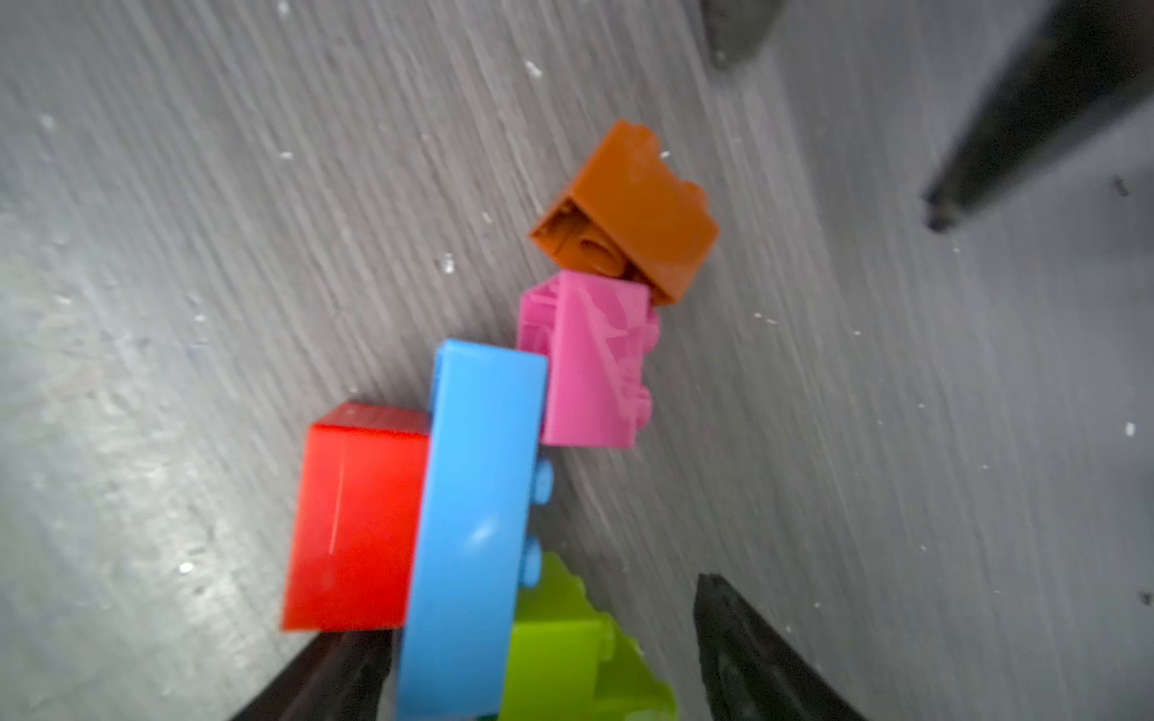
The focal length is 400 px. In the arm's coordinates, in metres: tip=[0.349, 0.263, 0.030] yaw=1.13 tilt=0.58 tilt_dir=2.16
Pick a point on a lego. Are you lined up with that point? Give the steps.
Lego: pixel (627, 226)
Where the gripper would land: (548, 566)
Error right in the picture ~ 0.005 m
Error up in the picture ~ 0.075 m
Picture right, in the arm's axes = (cos(yaw), sin(yaw)) = (cos(1.13), sin(1.13)) = (0.427, 0.904)
Picture up, in the arm's axes = (-sin(yaw), cos(yaw)) = (-0.904, 0.427)
Move = error right * picture right + error up * picture up = 0.005 * (0.427, 0.904) + 0.075 * (-0.904, 0.427) = (-0.066, 0.037) m
New position = tip + move = (0.349, 0.263) + (-0.066, 0.037) = (0.283, 0.300) m
Length of the move = sqrt((-0.066)**2 + 0.037**2) = 0.076 m
Lined up (within 0.02 m)? 0.076 >= 0.02, so no
